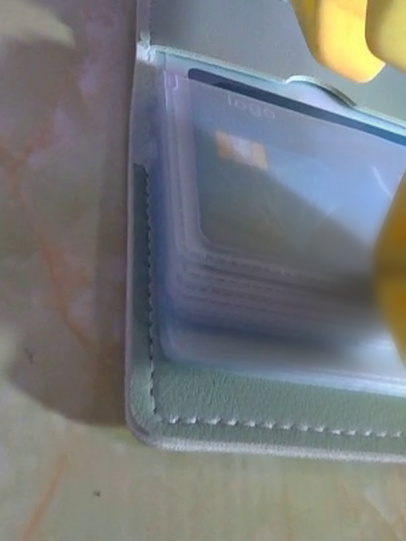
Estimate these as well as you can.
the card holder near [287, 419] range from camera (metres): 0.082
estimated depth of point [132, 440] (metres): 0.075
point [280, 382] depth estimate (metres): 0.085
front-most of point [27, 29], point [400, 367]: point [400, 367]
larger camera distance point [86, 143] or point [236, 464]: point [86, 143]
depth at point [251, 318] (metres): 0.083
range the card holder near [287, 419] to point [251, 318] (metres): 0.017
